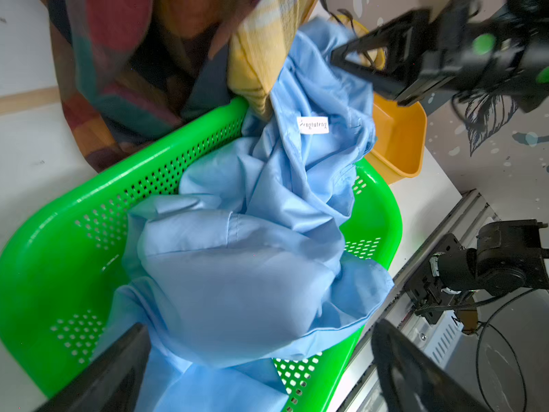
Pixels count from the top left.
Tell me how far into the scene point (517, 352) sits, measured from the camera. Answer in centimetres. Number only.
47.5

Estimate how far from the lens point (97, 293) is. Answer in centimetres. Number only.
22.5

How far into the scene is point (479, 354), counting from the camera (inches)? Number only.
17.0

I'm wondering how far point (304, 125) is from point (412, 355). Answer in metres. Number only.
0.214

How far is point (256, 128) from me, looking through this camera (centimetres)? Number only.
28.6

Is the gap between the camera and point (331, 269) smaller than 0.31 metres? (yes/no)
Yes.

